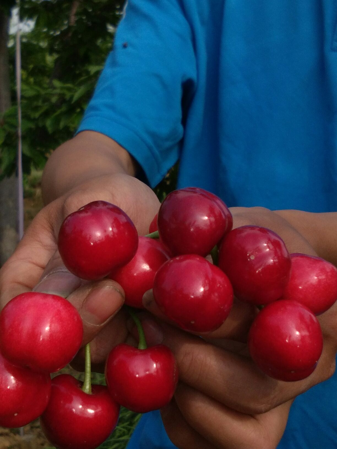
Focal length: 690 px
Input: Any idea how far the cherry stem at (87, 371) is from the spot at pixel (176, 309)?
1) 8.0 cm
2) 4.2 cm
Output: 2
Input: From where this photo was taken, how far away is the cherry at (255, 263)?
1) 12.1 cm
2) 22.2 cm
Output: 2
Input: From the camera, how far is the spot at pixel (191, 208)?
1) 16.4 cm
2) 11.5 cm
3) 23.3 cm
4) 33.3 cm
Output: 3
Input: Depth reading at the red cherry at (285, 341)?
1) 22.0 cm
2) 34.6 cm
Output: 1
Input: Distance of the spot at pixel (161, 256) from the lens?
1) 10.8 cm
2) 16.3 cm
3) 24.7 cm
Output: 3
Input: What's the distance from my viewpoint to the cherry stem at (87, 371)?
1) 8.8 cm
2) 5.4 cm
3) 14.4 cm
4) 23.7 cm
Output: 4
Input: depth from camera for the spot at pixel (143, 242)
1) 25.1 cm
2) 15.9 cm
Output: 1
